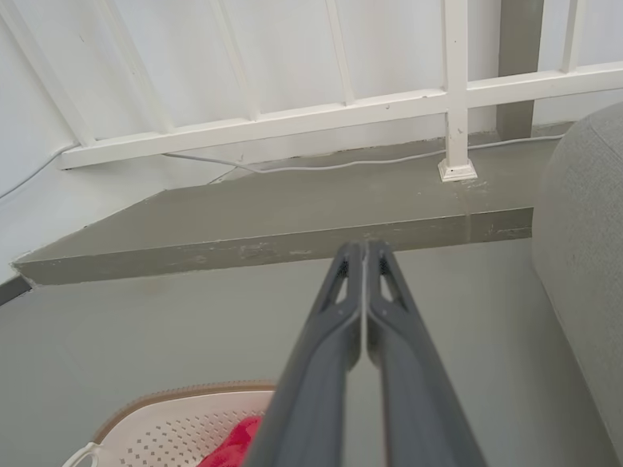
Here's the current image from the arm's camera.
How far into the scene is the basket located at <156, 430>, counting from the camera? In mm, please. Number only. 491
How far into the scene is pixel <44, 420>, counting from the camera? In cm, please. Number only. 67.1
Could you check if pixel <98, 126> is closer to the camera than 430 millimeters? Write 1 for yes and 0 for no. 0
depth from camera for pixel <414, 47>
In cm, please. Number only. 88.7
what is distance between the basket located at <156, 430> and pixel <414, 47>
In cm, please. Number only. 89.3
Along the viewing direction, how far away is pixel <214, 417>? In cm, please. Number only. 48.5
